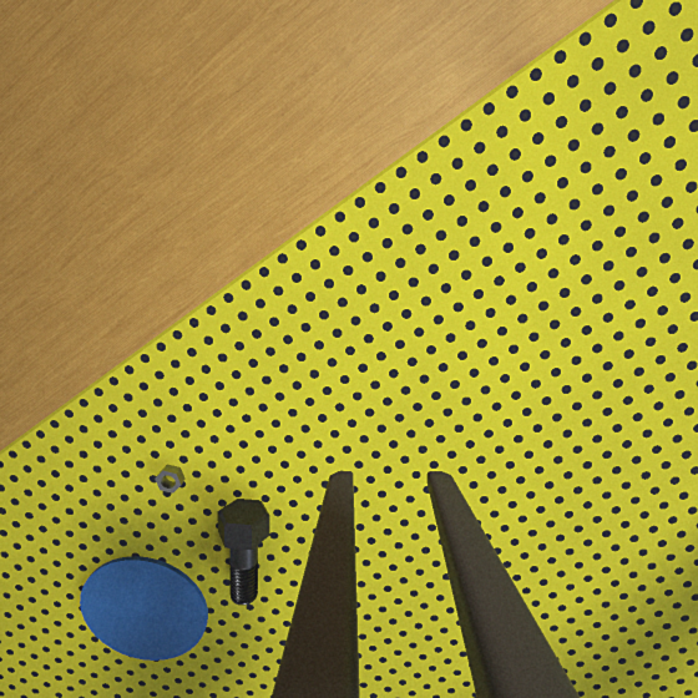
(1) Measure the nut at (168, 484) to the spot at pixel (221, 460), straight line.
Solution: 41mm.
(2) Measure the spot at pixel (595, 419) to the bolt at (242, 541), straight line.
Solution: 243mm.
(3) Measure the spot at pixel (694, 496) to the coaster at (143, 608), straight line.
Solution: 407mm.
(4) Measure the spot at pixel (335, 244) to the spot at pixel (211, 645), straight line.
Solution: 332mm.
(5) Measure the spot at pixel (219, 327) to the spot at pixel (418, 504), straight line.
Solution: 182mm.
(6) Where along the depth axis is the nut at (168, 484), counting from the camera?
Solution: 356mm.
